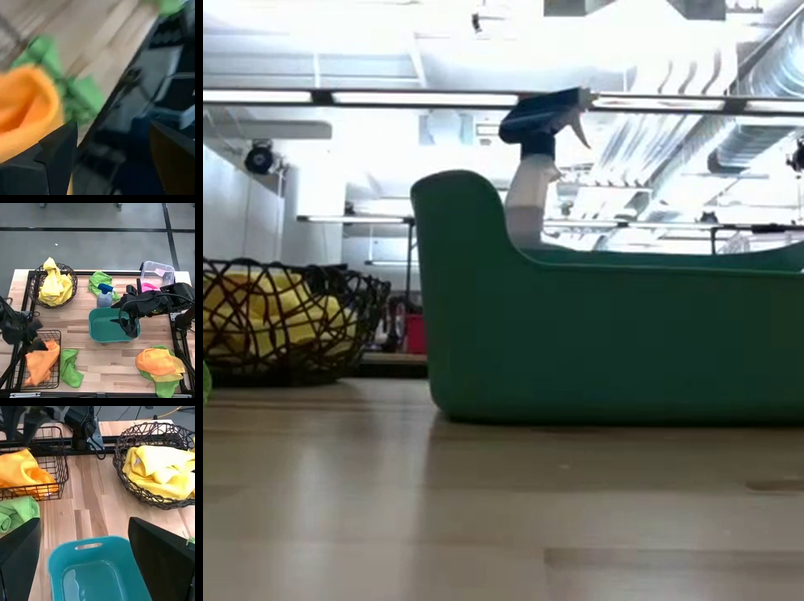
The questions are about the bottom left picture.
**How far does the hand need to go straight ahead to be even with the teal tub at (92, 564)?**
approximately 30.4 cm

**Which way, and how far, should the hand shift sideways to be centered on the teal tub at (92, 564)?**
right: 4.7 cm

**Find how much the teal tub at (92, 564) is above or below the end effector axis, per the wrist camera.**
down: 28.7 cm

